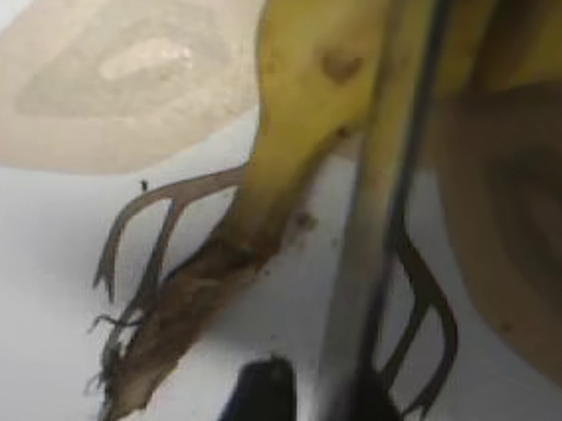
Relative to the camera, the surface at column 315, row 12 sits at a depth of 6 inches.
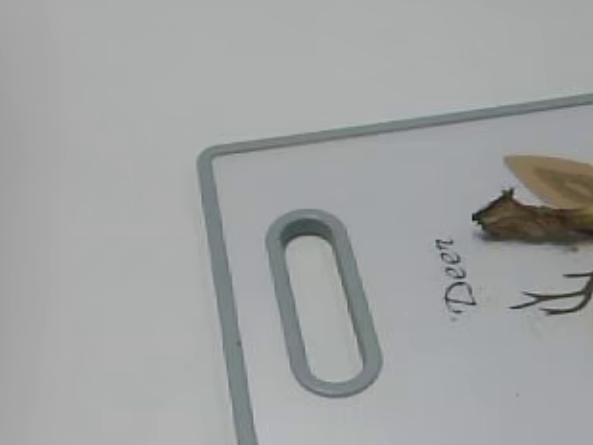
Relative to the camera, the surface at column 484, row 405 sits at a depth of 15 inches.
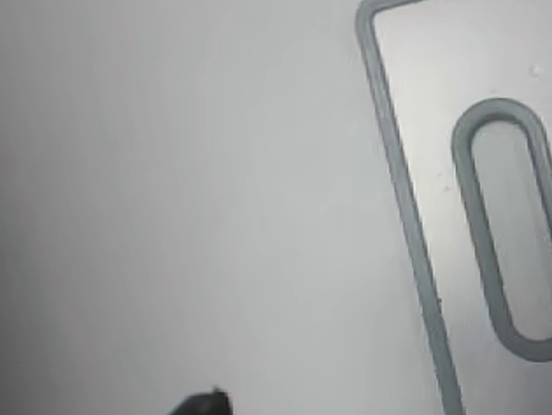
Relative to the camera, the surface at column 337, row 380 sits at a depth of 15 inches.
